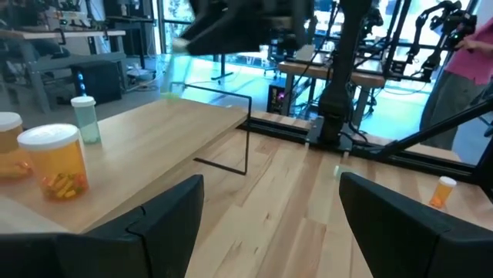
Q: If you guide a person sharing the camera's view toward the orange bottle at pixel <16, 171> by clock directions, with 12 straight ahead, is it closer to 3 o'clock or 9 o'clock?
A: 9 o'clock
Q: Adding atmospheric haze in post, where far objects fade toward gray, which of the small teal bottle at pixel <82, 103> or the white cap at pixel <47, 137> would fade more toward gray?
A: The small teal bottle
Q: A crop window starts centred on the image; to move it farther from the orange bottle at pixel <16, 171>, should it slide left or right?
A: Right
